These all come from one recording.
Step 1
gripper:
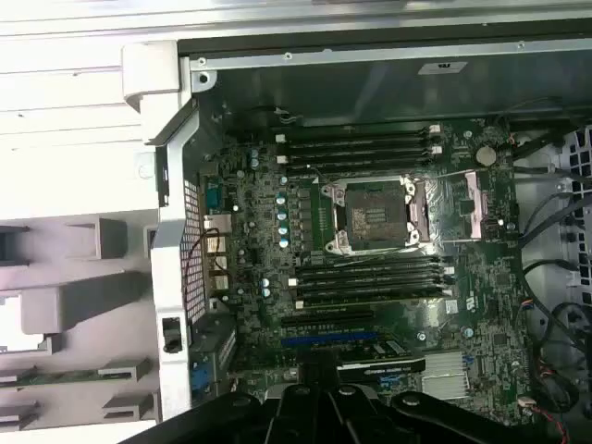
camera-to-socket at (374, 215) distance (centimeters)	35.8
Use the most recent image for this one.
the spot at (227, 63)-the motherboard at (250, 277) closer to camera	spot at (227, 63)
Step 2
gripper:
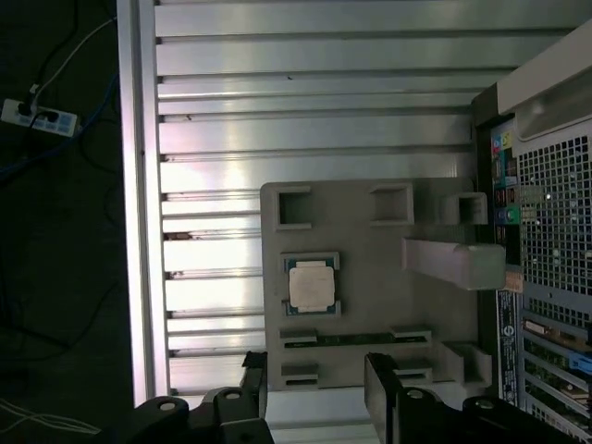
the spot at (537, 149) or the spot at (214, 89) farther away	spot at (214, 89)
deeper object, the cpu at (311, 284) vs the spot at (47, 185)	spot at (47, 185)
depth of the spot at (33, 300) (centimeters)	117.5
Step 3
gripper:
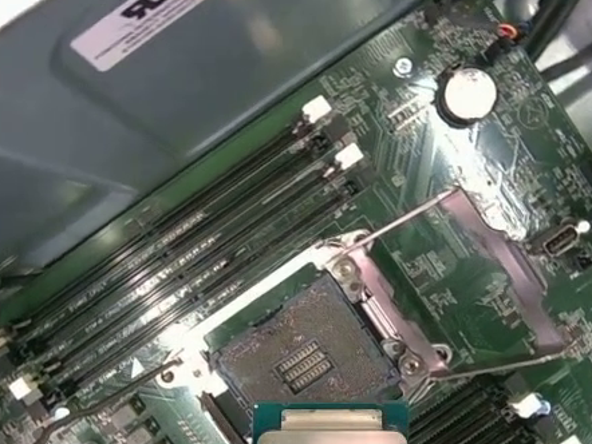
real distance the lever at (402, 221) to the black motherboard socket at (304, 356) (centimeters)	6.7
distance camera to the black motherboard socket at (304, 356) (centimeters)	20.9
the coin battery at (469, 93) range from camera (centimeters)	20.8
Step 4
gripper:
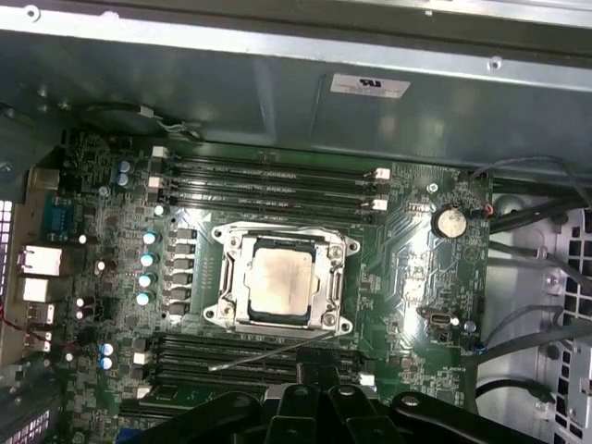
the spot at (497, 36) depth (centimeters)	11.0
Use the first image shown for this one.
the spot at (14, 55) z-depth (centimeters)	37.6
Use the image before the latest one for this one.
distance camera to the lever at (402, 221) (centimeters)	21.2
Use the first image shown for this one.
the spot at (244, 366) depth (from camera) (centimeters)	32.9
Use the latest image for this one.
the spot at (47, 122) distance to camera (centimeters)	20.1
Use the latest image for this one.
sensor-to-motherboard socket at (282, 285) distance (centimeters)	25.0
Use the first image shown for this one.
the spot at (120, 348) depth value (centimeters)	36.2
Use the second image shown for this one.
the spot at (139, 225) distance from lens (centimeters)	36.5
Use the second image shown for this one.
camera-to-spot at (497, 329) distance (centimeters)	36.1
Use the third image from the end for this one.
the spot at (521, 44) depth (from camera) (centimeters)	37.4
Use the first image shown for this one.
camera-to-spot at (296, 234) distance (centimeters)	35.7
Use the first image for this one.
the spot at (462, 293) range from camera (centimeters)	35.9
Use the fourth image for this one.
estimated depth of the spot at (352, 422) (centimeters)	9.2
